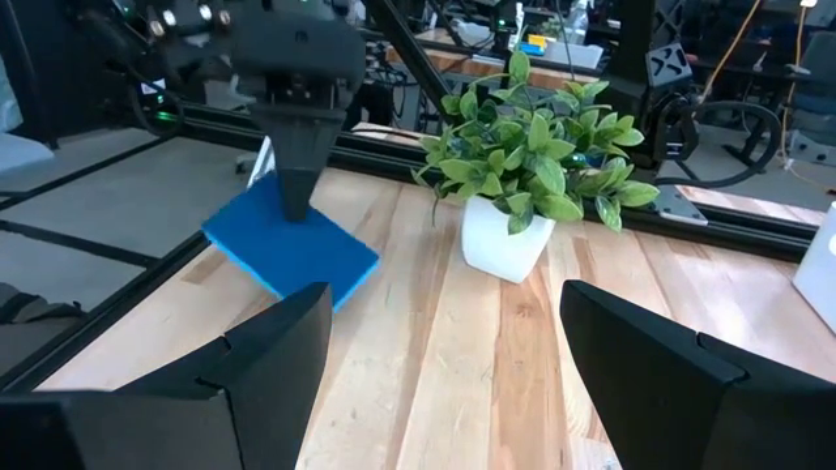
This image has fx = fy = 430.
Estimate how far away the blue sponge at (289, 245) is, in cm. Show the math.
Physical size ≈ 10.1 cm
Opposite edges: (232, 200), (350, 293)
Size in pixels = √((350 − 232)² + (293 − 200)²) = 150 px
Depth = focal length × physical size / size in pixels = 430 × 10.1 / 150 = 29.0 cm
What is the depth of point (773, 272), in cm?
41.6
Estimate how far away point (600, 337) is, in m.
0.088
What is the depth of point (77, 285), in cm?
137.8
